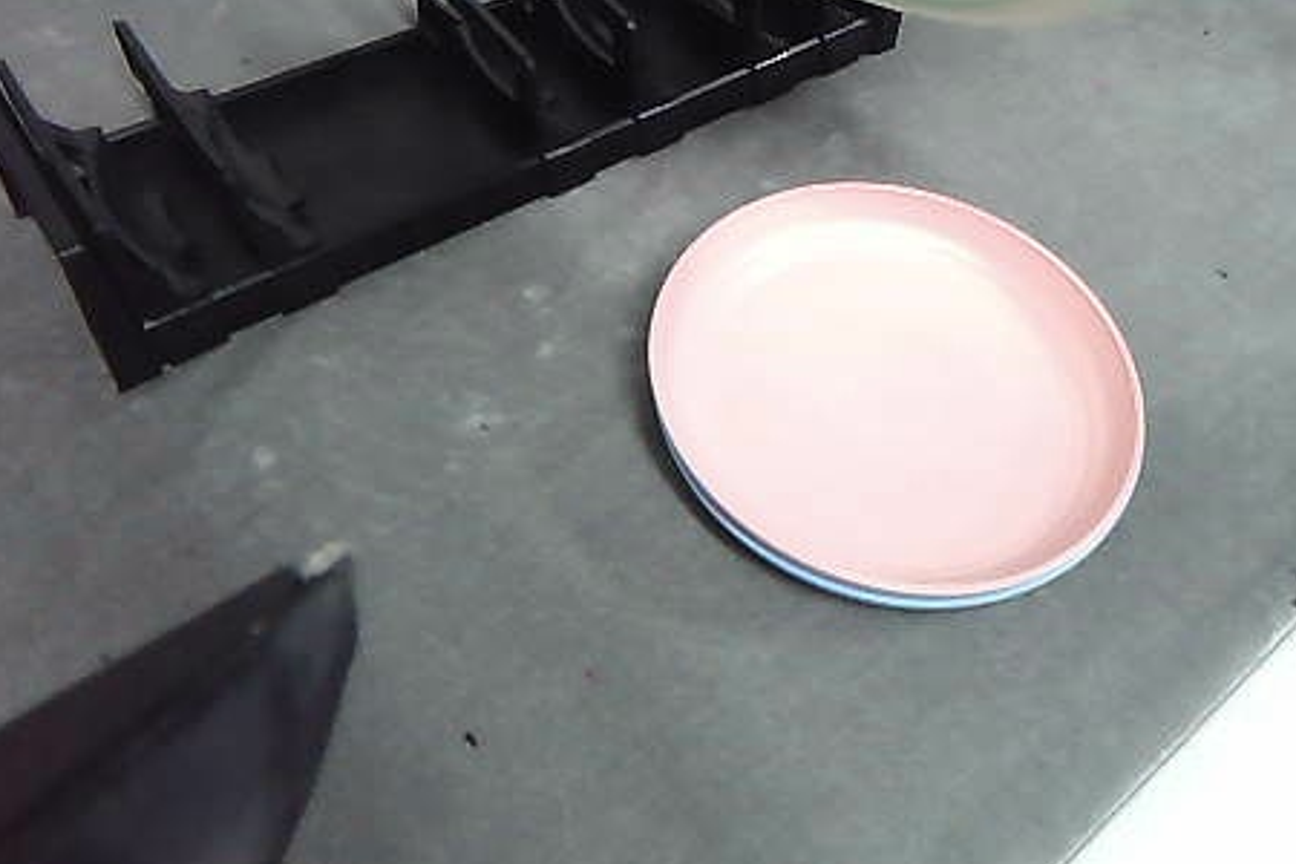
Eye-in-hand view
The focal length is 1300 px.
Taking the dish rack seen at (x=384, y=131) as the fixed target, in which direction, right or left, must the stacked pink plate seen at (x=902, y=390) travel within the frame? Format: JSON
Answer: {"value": "left"}
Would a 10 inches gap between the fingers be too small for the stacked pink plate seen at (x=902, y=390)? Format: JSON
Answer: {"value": false}
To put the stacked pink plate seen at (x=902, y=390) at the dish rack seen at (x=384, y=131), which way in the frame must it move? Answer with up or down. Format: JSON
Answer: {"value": "up"}
